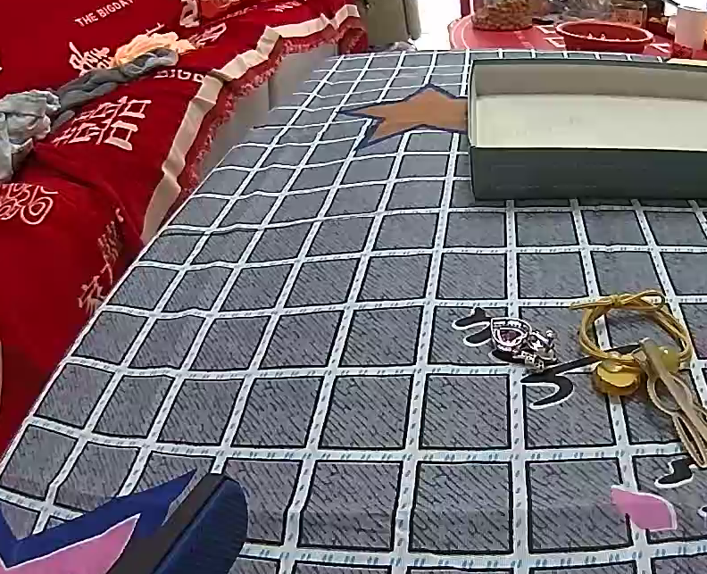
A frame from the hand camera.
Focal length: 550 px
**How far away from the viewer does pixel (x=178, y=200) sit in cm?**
110.8cm

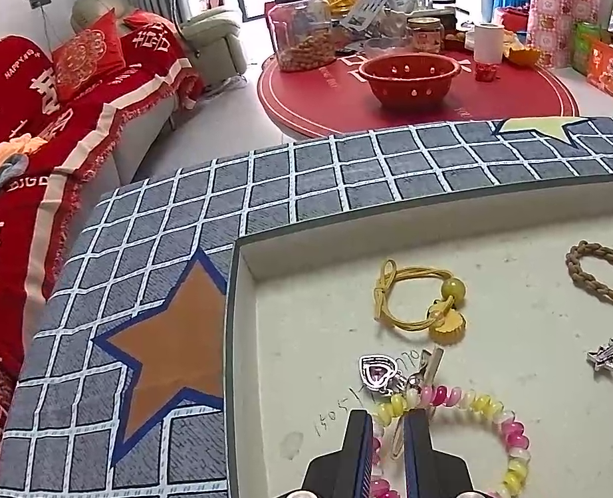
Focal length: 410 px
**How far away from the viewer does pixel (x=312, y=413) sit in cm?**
18.4cm

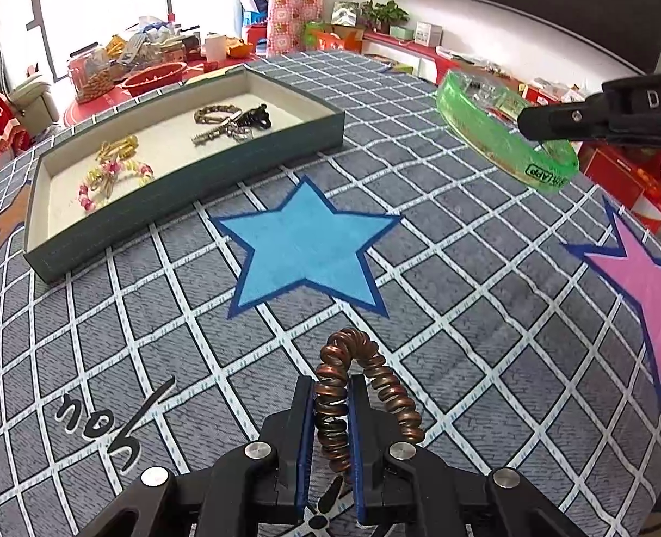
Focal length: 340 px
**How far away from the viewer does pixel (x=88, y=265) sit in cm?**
20.4cm

